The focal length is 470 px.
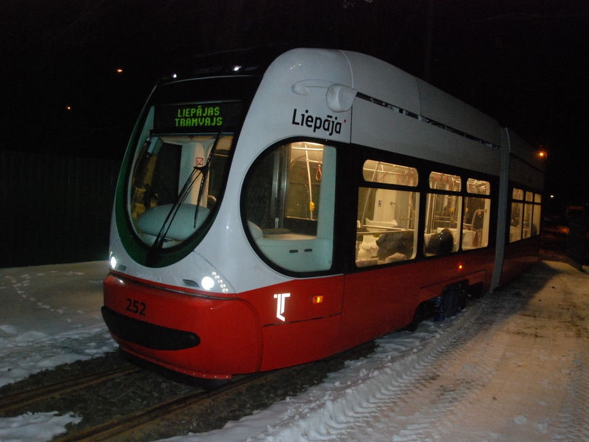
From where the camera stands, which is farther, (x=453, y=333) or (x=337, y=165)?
(x=453, y=333)

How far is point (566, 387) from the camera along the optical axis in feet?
17.1

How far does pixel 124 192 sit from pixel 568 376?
18.2 ft

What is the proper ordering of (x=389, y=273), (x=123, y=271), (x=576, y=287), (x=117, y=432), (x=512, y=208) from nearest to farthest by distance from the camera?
(x=117, y=432)
(x=123, y=271)
(x=389, y=273)
(x=512, y=208)
(x=576, y=287)

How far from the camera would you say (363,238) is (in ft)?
17.2

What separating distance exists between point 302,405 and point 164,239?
198cm

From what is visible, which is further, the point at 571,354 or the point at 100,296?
the point at 100,296

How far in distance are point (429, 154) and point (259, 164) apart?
3.05m

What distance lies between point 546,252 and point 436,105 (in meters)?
19.2

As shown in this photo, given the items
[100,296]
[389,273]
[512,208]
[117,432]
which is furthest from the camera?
[512,208]

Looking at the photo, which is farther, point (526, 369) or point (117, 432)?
point (526, 369)

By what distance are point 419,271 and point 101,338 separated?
13.7 feet

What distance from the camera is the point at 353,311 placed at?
4.98m

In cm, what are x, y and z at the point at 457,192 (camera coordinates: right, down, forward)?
(251, -44, 719)

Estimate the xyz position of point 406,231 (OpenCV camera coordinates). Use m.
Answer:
(1.43, 0.14, 6.01)

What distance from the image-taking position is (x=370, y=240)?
541cm

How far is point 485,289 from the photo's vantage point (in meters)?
8.71

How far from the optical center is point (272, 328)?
13.8ft

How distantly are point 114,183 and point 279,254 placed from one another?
8.46 metres

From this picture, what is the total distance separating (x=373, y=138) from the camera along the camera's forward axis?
5153mm

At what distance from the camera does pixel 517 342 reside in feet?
22.7

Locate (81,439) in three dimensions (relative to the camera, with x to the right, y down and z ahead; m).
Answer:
(-1.64, 1.68, 3.68)

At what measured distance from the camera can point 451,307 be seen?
763cm
